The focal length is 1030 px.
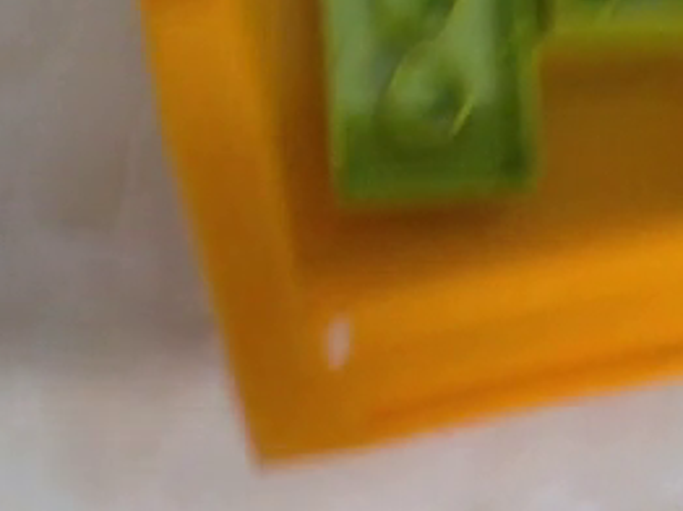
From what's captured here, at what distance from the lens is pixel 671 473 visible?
17.7 cm

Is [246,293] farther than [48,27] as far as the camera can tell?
No

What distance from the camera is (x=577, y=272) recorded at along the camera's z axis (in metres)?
0.13

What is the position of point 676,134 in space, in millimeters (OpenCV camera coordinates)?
(57, -20, 177)

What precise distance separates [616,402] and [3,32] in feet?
0.39

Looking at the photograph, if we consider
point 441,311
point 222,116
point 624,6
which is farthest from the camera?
point 624,6

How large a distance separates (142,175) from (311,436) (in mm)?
58

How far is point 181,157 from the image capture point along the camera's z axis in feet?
0.32

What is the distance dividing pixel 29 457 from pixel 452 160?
84 millimetres

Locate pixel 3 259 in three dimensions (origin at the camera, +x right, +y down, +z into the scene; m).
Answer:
(-0.056, 0.001, 0.167)

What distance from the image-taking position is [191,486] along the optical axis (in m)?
0.17

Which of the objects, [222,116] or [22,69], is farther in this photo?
[22,69]

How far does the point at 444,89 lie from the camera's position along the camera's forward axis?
0.521ft

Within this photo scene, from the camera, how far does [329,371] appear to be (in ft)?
0.43

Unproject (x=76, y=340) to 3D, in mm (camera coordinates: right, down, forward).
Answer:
(-44, 14, 168)

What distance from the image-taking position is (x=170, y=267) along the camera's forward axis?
170 mm

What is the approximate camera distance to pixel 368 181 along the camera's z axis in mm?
158

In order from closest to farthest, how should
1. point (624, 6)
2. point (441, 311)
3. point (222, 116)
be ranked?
1. point (222, 116)
2. point (441, 311)
3. point (624, 6)

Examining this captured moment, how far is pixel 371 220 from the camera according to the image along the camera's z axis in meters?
0.17

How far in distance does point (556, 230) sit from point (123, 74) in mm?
76

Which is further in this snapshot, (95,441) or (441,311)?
(95,441)

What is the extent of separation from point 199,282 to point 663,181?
0.08 m

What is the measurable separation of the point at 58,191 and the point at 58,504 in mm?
52
